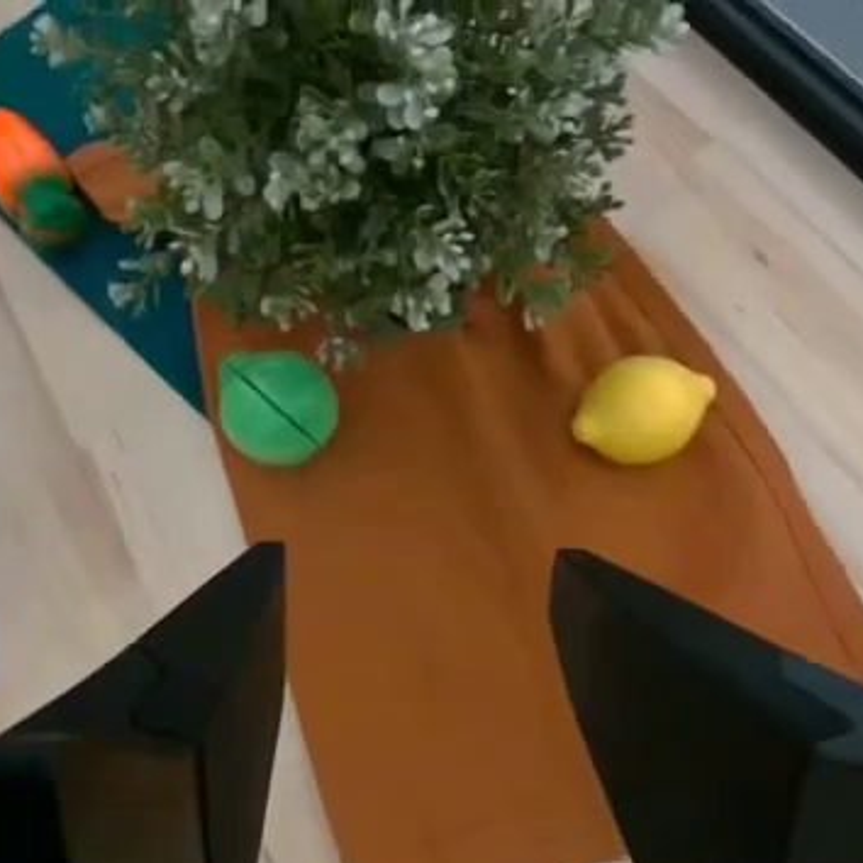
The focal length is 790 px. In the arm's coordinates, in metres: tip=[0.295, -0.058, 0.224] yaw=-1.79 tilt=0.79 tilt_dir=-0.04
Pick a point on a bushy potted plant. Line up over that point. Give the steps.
Bushy potted plant: at (352, 147)
Spot straight below the gripper: (457, 718)
Gap right in the picture ~ -0.014 m
Gap up in the picture ~ 0.127 m
Picture right, in the arm's axes = (cos(yaw), sin(yaw)) = (cos(-1.79), sin(-1.79)) = (-0.217, -0.976)
Picture up, in the arm's axes = (-sin(yaw), cos(yaw)) = (0.976, -0.217)
Move = gap right * picture right + gap up * picture up = -0.014 * (-0.217, -0.976) + 0.127 * (0.976, -0.217) = (0.127, -0.014) m
New position = tip + move = (0.295, -0.058) + (0.127, -0.014) = (0.422, -0.072) m
Length of the move = sqrt(0.127**2 + (-0.014)**2) = 0.128 m
Lined up before moving (within 0.02 m)? 0.128 >= 0.02, so no
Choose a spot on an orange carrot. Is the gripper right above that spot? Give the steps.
Orange carrot: at (15, 159)
Spot straight below the gripper: (457, 718)
Gap right in the picture ~ -0.209 m
Gap up in the picture ~ 0.275 m
Picture right, in the arm's axes = (cos(yaw), sin(yaw)) = (cos(-1.79), sin(-1.79)) = (-0.217, -0.976)
Picture up, in the arm's axes = (-sin(yaw), cos(yaw)) = (0.976, -0.217)
Move = gap right * picture right + gap up * picture up = -0.209 * (-0.217, -0.976) + 0.275 * (0.976, -0.217) = (0.314, 0.144) m
New position = tip + move = (0.295, -0.058) + (0.314, 0.144) = (0.609, 0.086) m
Length of the move = sqrt(0.314**2 + 0.144**2) = 0.345 m
Lined up (within 0.02 m)? 0.345 >= 0.02, so no
